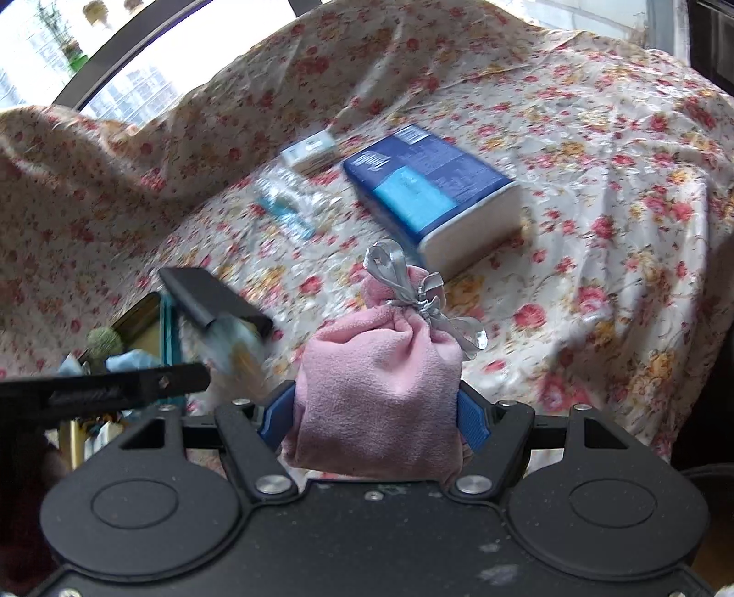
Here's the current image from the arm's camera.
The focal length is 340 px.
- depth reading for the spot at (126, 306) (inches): 18.8
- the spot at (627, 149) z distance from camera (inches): 11.1
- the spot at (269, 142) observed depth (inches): 20.8
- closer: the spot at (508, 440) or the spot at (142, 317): spot at (508, 440)
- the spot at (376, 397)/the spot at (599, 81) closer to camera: spot at (376, 397)
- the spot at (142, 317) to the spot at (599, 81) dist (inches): 29.1
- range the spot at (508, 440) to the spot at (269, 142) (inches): 23.3
